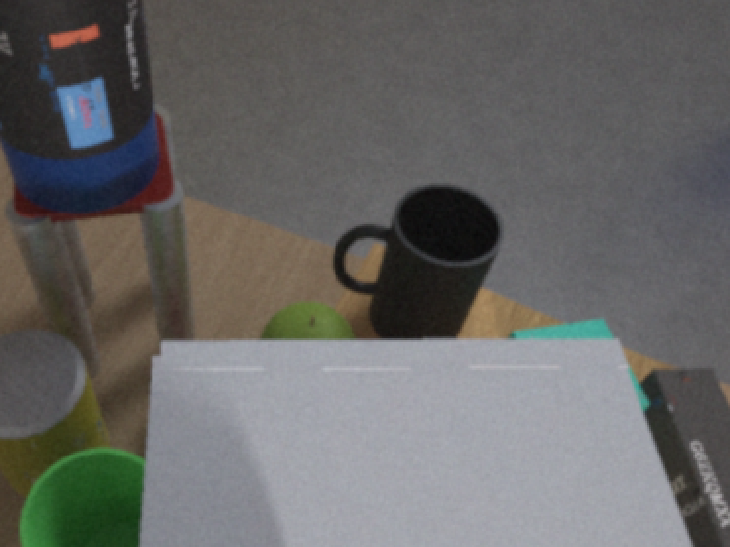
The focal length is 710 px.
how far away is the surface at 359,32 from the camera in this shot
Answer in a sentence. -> In this image, the depth of the surface at 359,32 is roughly 1.920 m.
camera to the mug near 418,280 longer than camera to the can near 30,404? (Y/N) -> Y
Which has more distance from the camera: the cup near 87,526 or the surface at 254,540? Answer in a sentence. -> When the surface at 254,540 and the cup near 87,526 are compared by camera distance, the farther is the cup near 87,526.
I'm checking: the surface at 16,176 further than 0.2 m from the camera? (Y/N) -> Y
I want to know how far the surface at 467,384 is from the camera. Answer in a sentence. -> The surface at 467,384 lies at roughly 0.308 m from the camera.
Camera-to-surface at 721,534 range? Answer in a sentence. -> The range from the camera to the surface at 721,534 is 0.478 m.
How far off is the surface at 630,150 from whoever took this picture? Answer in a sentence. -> The z-distance from the camera to the surface at 630,150 is 1.757 m.
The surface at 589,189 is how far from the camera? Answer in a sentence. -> From the lens, the surface at 589,189 is about 1.657 m away.
